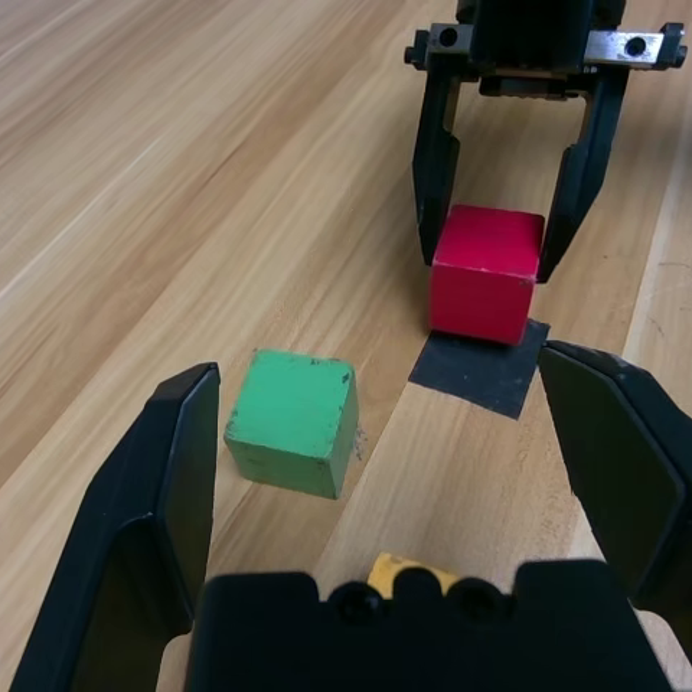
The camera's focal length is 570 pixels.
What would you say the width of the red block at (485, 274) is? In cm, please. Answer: 4.1 cm
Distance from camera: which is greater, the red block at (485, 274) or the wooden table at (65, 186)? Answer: the wooden table
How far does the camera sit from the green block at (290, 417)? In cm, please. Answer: 20.6 cm
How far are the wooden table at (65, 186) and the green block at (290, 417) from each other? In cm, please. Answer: 25.1 cm
